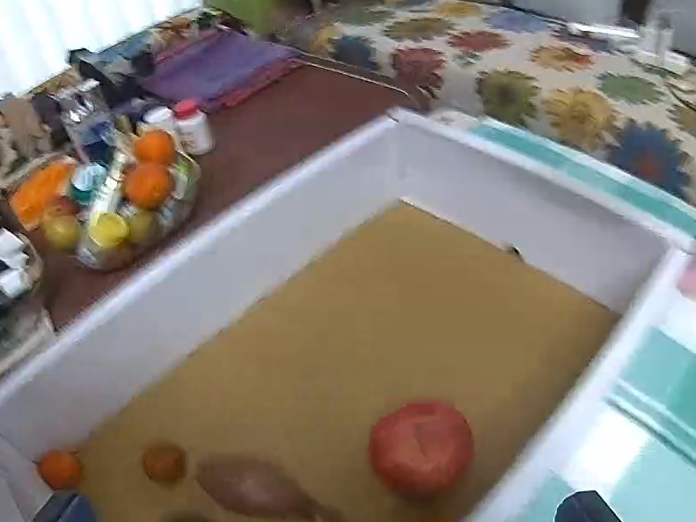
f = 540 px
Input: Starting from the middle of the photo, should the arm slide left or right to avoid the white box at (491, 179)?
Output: left
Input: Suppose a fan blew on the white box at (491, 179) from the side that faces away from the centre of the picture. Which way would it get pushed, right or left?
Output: left
